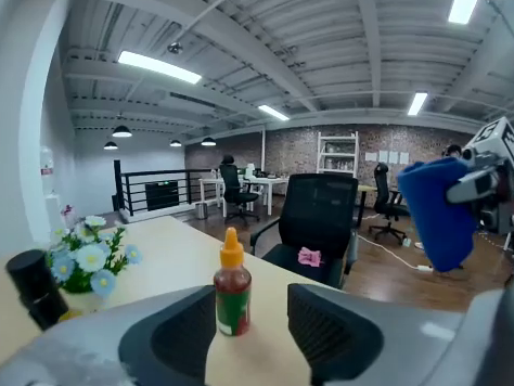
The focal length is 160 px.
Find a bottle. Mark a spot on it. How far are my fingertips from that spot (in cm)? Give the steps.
Where the fingertips would meet: pixel (257, 276), depth ~ 11.0 cm
Bottle: pixel (232, 291), depth ~ 20.4 cm
Forward = object depth - fingertip depth = 20.4 - 11.0 = 9.4 cm
Right of the fingertips ~ -2.6 cm
Down from the fingertips ~ 6.7 cm
Distance = sqrt(forward**2 + right**2 + down**2) = sqrt(9.4**2 + (-2.6)**2 + 6.7**2) = 11.8 cm
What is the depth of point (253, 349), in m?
0.202
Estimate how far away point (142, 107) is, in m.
3.898
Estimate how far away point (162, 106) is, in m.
4.286
